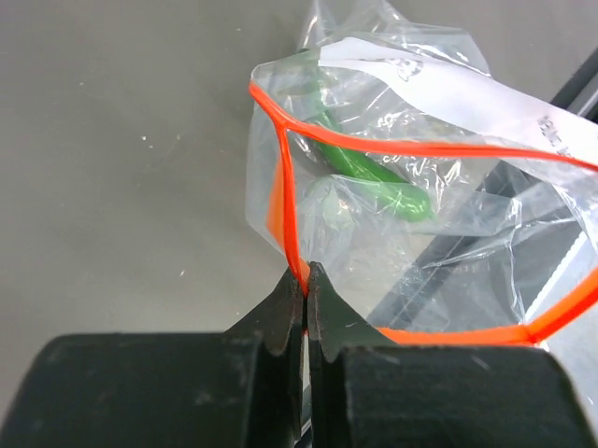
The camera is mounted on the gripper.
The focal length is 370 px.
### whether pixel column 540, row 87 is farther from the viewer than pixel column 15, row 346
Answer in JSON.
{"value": true}

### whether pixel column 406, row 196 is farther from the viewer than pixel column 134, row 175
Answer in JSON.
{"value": true}

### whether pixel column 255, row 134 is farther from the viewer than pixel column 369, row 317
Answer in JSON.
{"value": false}

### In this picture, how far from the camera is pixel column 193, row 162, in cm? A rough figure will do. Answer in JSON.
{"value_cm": 25}

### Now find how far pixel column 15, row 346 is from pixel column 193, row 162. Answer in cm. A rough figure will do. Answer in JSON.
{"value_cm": 15}

